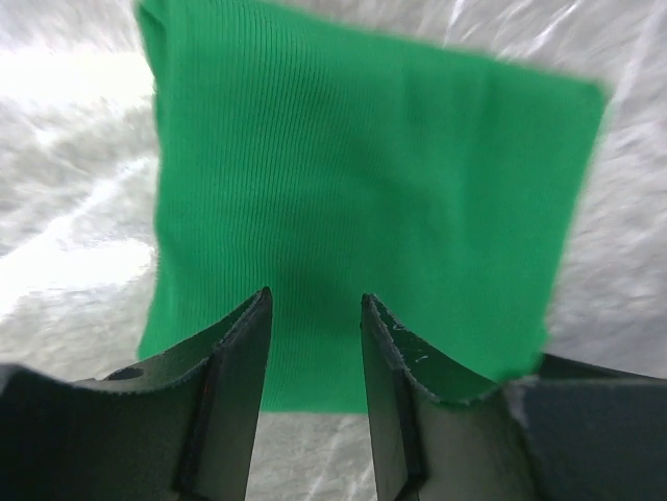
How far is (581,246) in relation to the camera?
24.1 cm

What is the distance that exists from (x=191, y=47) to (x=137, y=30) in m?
0.022

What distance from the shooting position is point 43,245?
6.54 inches

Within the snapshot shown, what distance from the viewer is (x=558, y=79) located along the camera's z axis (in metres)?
0.188

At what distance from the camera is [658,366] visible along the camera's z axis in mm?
296

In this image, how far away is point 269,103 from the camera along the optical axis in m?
0.158

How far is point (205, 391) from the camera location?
0.076m

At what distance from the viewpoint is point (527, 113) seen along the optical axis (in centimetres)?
18.8

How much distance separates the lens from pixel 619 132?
222mm

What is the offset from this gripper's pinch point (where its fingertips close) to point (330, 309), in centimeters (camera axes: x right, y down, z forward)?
(0.5, 0.9, 4.4)

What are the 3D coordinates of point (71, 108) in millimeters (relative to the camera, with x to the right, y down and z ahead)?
(-99, -55, 153)

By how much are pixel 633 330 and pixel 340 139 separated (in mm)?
251

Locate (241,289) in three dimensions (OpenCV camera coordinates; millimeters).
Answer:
(-40, 16, 178)

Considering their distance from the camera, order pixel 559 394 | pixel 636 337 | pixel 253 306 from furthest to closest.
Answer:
pixel 636 337
pixel 253 306
pixel 559 394

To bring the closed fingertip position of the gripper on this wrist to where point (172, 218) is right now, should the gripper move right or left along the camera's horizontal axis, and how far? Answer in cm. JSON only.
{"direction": "left", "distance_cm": 6.0}

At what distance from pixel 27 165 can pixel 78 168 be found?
0.058 feet

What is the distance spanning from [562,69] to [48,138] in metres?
0.233

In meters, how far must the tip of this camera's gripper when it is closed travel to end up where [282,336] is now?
0.049

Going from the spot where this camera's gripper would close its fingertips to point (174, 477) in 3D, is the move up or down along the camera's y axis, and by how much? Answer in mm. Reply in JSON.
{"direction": "down", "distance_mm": 20}

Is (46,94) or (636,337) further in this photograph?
(636,337)

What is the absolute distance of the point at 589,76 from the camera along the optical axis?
0.677ft

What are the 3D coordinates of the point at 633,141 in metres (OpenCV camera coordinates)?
(0.169, -0.063, 0.226)

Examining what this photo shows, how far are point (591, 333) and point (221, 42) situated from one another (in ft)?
0.903

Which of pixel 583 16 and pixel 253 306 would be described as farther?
pixel 583 16

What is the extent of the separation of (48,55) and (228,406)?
5.66 inches

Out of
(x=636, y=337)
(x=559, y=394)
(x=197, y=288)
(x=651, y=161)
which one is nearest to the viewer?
(x=559, y=394)

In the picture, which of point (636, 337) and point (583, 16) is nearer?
point (583, 16)
